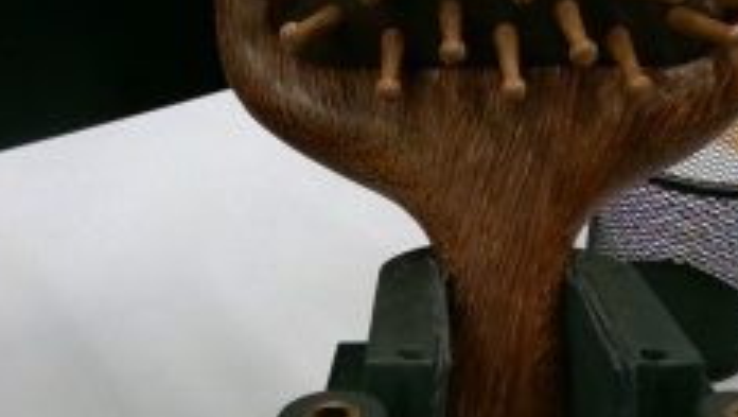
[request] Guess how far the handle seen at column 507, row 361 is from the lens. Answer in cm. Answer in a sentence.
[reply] It's about 8.6 centimetres away.
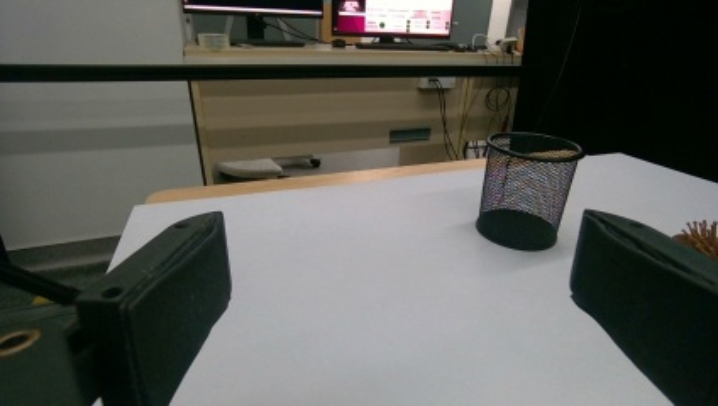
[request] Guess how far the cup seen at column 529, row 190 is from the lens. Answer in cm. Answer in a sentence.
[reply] It's about 34.0 centimetres away.
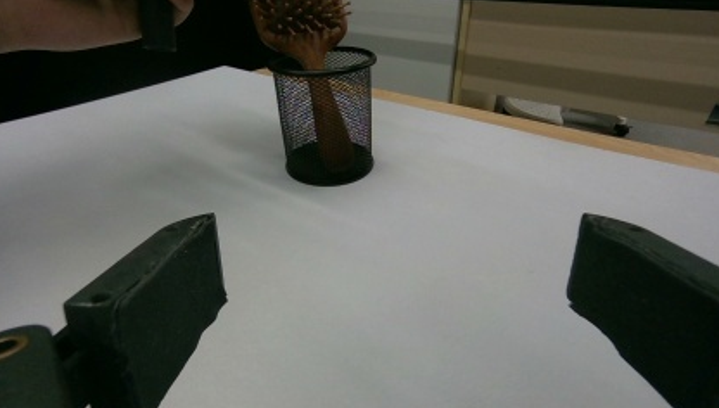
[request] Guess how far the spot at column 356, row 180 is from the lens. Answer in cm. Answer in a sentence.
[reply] It's about 33.5 centimetres away.
